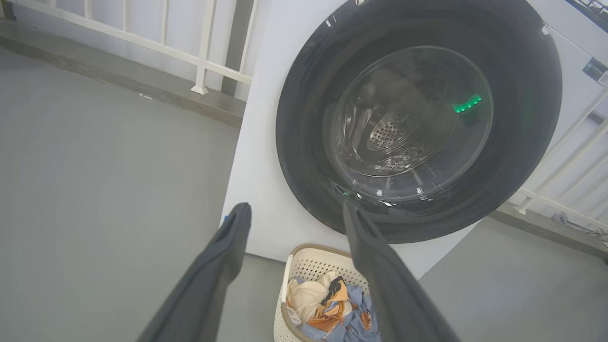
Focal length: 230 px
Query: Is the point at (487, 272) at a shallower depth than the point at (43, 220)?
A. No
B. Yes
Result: A.
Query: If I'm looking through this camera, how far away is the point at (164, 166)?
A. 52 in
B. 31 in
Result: B.
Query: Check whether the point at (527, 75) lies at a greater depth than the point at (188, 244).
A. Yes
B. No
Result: B.
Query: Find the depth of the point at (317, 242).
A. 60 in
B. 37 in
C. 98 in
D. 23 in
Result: D.
